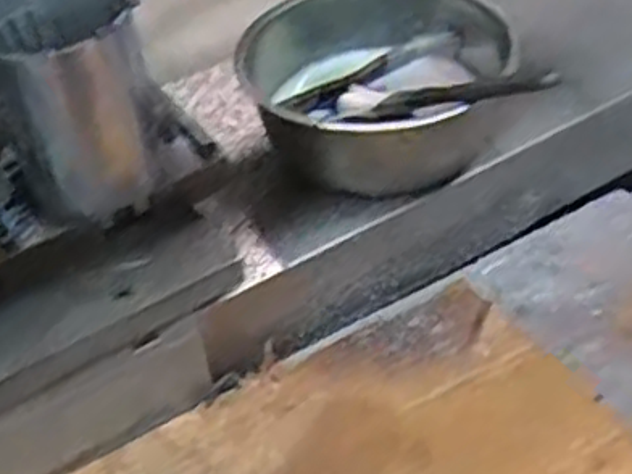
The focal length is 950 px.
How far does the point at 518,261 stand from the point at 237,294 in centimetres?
20.6

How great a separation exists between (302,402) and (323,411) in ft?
0.052

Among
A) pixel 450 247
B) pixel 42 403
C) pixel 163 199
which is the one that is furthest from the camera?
pixel 450 247

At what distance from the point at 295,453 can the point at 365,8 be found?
33.2cm

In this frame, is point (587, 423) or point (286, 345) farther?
point (286, 345)

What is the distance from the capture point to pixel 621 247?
66.9cm

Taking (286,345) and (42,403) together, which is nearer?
(42,403)

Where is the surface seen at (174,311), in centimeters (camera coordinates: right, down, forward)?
(-8.1, 4.3, 54.1)

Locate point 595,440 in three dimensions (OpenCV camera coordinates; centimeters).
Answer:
(15.8, 11.5, 53.6)

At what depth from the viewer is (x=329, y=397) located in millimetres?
590

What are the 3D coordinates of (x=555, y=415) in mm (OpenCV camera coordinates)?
(141, 105, 561)

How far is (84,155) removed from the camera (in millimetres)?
543

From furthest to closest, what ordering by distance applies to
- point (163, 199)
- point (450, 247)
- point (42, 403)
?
point (450, 247) → point (163, 199) → point (42, 403)

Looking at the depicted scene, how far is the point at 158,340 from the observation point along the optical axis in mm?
565

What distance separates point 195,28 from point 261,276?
2.303ft

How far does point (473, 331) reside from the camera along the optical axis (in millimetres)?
605

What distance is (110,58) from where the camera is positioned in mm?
524

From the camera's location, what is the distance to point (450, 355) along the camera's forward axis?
59.0 cm

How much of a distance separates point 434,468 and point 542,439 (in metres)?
0.065

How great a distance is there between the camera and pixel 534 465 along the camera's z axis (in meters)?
0.535

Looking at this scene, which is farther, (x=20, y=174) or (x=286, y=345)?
(x=286, y=345)

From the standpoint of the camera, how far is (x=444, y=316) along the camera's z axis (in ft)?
2.029

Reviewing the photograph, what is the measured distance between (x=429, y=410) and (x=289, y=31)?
0.297 m
